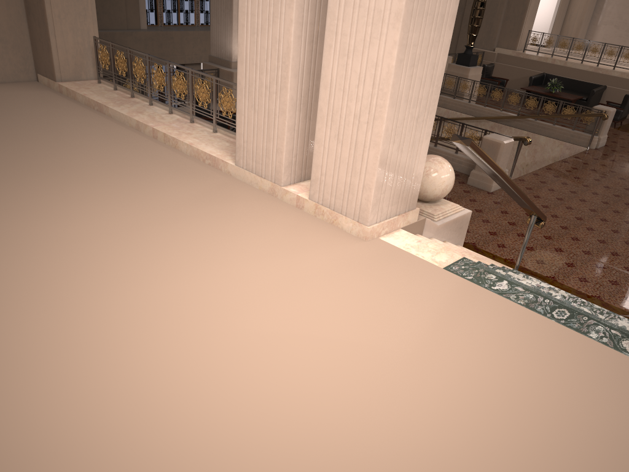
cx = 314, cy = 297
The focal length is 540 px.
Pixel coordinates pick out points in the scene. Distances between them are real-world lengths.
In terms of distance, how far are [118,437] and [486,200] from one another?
7.27 m

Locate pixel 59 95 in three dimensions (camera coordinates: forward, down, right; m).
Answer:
(7.56, -2.83, -3.56)

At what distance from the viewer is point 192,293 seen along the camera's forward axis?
3610mm

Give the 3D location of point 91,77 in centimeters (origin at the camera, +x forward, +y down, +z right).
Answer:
(799, -325, -329)

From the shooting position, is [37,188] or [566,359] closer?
[566,359]

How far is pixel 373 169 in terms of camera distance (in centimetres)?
426

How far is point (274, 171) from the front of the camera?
5.09m

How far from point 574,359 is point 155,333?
2.59 metres

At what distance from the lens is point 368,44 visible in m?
3.93

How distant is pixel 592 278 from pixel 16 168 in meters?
6.43

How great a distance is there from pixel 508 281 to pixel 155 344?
2.68 m

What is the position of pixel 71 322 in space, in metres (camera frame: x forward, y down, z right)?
(3.22, 0.14, -1.44)

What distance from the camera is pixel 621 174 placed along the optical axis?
34.2ft

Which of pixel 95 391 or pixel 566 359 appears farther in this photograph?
pixel 566 359

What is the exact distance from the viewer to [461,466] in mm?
2570

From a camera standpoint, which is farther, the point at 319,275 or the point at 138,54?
the point at 138,54

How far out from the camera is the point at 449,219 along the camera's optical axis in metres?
5.54

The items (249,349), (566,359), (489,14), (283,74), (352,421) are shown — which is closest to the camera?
(352,421)

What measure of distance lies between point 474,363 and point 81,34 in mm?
7352

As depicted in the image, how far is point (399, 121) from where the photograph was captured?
418 centimetres

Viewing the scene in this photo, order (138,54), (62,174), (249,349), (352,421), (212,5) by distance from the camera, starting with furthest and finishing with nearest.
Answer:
(138,54) > (212,5) > (62,174) > (249,349) > (352,421)

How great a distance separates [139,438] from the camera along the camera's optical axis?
2.52 meters

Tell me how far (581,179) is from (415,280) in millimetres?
7379
